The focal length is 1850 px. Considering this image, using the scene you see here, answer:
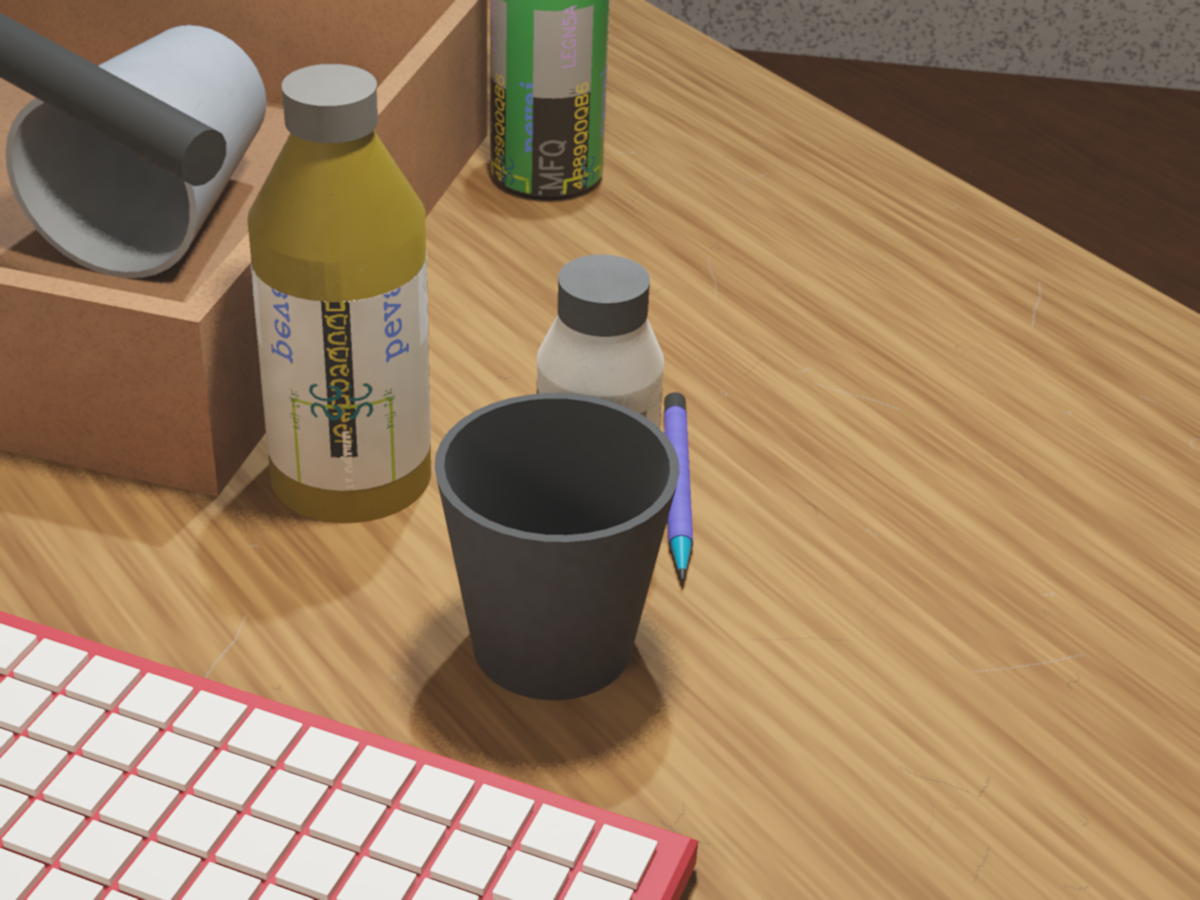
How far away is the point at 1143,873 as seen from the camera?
1.779 feet

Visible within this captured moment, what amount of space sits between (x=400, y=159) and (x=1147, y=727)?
0.39 metres

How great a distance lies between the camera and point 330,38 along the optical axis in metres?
0.88

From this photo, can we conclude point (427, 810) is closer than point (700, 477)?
Yes

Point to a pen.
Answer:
(683,494)

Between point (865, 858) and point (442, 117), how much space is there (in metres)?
0.42

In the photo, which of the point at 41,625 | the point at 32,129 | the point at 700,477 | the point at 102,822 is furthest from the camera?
the point at 32,129

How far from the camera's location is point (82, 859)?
0.51m

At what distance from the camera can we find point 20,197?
2.523 ft

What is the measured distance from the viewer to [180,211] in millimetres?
803

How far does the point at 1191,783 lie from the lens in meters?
0.57

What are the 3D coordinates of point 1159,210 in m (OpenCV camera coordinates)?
(0.842, -0.361, 2.779)

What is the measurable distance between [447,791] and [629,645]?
8.7 centimetres

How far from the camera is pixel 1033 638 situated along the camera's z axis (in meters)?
0.62

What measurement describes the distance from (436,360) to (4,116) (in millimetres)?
295

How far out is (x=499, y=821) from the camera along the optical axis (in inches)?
20.75

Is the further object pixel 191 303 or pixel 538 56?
pixel 538 56

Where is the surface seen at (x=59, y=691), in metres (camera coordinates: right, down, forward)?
(-0.166, 0.074, 0.566)

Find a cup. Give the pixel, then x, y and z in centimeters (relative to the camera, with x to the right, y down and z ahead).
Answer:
(555, 585), at (-1.3, 4.0, 55.1)
